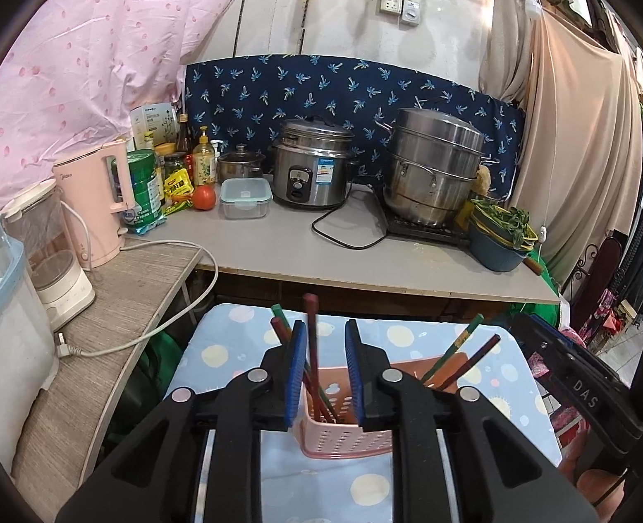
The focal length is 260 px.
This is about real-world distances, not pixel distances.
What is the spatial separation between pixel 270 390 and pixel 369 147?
3.335 feet

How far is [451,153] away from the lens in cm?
55.3

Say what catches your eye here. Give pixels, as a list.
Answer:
- dark-red chopstick (312, 323)

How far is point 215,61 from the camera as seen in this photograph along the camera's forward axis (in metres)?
0.710

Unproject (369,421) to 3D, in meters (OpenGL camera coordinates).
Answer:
(0.015, -0.049, -0.066)

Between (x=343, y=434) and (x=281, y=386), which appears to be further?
(x=343, y=434)

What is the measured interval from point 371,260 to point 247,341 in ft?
1.109

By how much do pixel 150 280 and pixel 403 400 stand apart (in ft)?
1.580

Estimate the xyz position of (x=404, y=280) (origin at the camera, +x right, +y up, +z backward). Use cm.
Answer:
(18.7, -4.2, -55.1)

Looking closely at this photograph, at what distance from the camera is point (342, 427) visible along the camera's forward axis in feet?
0.606

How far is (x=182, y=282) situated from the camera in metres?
0.426

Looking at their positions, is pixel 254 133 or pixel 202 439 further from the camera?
pixel 254 133

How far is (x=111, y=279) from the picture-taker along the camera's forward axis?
0.378 metres

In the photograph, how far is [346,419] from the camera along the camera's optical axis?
11.36 inches

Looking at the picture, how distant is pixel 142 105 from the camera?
616mm

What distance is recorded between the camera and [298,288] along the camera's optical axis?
63.3 cm

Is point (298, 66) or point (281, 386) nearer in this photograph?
point (281, 386)

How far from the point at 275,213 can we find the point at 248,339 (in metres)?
0.425
